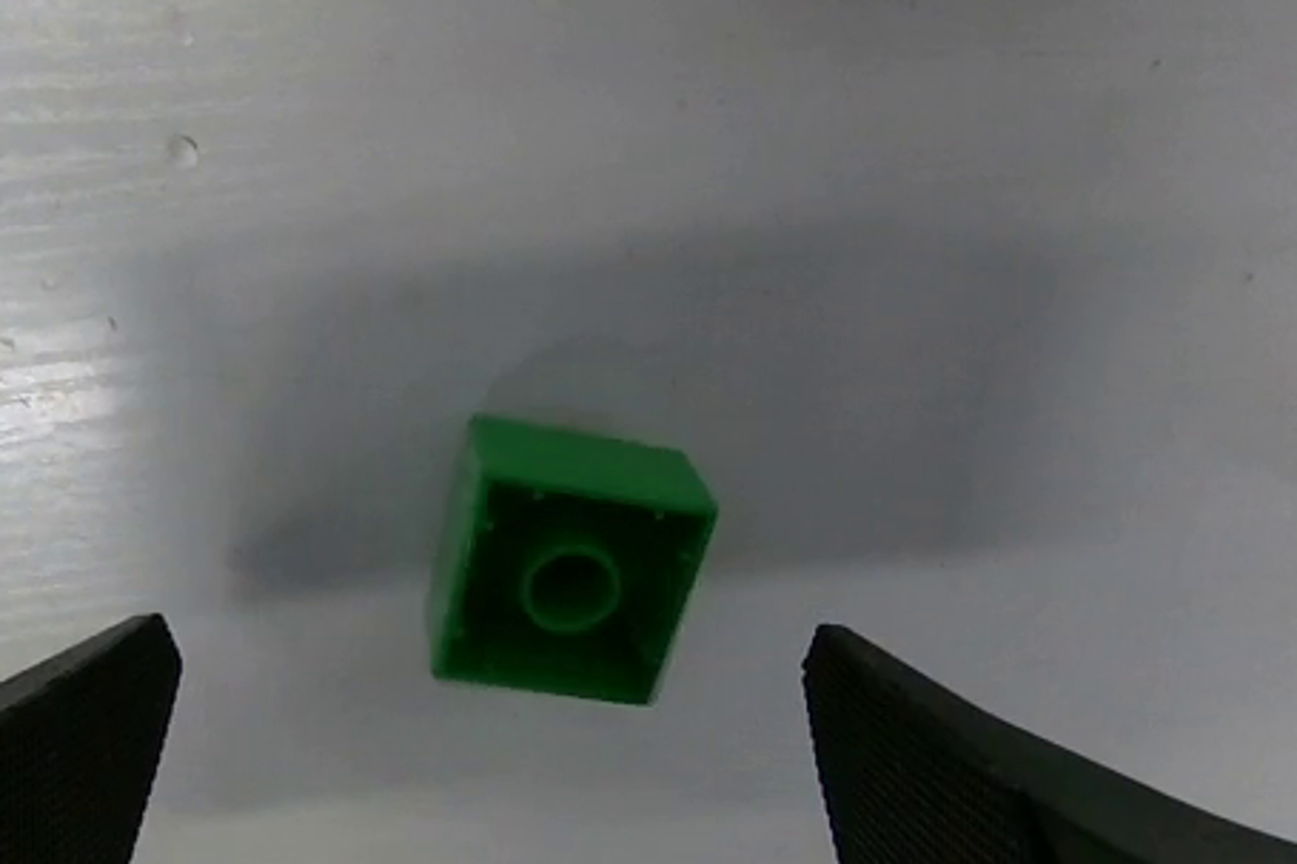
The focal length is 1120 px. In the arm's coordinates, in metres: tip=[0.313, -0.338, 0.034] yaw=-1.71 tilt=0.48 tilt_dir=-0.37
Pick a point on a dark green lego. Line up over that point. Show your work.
Dark green lego: pixel (568, 563)
Going straight down, the gripper lands at: (480, 609)
Offset right in the image ≈ 0.012 m
Offset up in the image ≈ 0.006 m
Image right, in the arm's axes = (cos(yaw), sin(yaw)) = (cos(-1.71), sin(-1.71)) = (-0.139, -0.990)
Image up, in the arm's axes = (-sin(yaw), cos(yaw)) = (0.990, -0.139)
Move = offset right × image right + offset up × image up = 0.012 × (-0.139, -0.990) + 0.006 × (0.990, -0.139) = (0.004, -0.013) m
Target = tip + move = (0.313, -0.338) + (0.004, -0.013) = (0.317, -0.351) m
Length of the move = √(0.004² + (-0.013)²) = 0.014 m
Lined up before moving (within 0.02 m)? 0.014 < 0.02, so yes
